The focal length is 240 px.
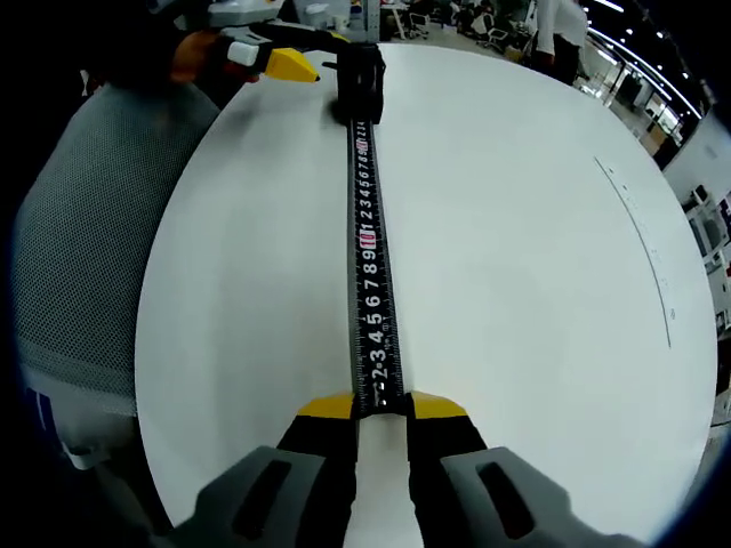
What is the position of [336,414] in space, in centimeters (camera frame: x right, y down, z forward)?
(-1.4, 5.2, 8.3)

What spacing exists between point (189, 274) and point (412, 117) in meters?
0.27

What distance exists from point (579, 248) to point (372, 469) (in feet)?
0.79

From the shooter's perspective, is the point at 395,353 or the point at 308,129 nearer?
the point at 395,353

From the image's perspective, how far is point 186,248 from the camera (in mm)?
167

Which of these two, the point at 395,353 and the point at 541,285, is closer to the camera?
the point at 395,353

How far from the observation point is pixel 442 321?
143mm

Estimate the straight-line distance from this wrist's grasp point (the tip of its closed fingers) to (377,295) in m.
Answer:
0.05

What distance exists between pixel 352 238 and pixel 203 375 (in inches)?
5.57

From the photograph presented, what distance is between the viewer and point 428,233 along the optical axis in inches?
6.50

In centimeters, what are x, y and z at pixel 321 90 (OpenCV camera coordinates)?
(-7.1, -26.3, 25.5)

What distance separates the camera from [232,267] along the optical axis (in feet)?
0.52

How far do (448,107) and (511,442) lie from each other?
1.112ft

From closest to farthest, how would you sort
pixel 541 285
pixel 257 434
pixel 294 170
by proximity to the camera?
pixel 257 434
pixel 541 285
pixel 294 170

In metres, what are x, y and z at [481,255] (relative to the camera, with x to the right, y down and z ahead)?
(0.077, -0.018, 0.158)

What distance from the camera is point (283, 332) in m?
0.14

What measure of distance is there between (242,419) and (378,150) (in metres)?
0.24

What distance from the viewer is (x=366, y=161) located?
0.578 feet

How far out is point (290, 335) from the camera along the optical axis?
142 millimetres

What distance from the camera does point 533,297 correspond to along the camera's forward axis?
0.480 feet

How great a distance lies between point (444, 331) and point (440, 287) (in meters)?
0.03

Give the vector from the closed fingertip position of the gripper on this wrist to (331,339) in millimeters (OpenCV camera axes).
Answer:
(-28, -27, 15)

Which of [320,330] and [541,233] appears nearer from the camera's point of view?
[320,330]

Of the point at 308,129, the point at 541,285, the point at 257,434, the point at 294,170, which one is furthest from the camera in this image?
the point at 308,129

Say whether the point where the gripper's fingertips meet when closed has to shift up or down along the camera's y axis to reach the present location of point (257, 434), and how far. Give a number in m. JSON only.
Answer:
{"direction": "down", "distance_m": 0.035}

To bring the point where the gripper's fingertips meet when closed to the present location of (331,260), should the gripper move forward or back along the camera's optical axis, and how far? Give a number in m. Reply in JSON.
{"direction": "forward", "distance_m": 0.033}

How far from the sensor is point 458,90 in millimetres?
256
